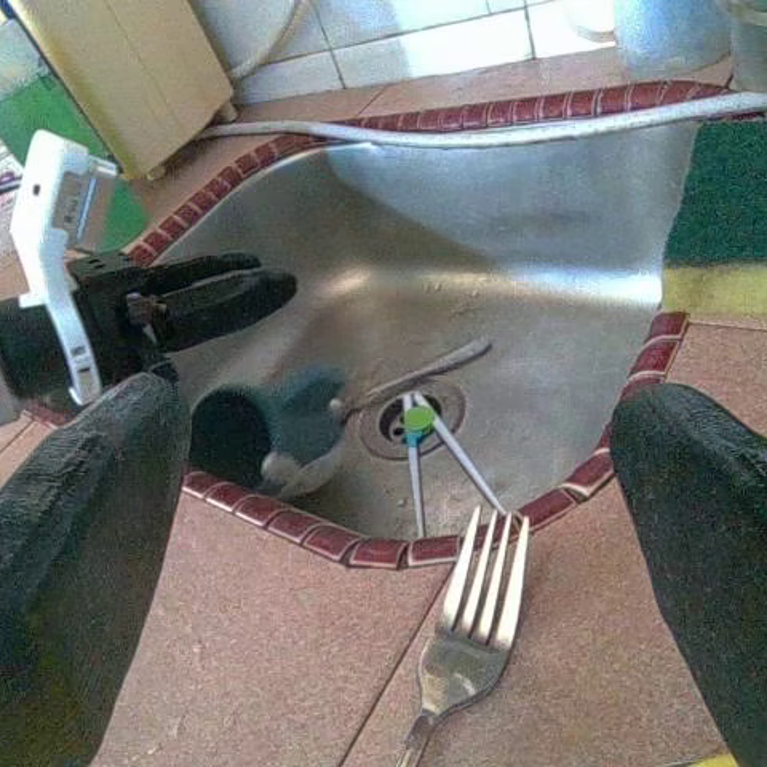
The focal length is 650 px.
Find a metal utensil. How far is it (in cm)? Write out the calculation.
Location: (464, 659)
Edges: (435, 632), (507, 658)
Size in pixels = √((507 − 435)² + (658 − 632)²) = 77 px
Real size ≈ 2.2 cm
Depth = focal length × real size / size in pixels = 650 × 2.2 / 77 = 18.6 cm
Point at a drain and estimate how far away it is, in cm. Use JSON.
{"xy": [382, 432], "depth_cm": 50.1}
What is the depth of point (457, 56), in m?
0.517
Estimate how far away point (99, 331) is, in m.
0.274
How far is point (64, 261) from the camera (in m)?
0.267
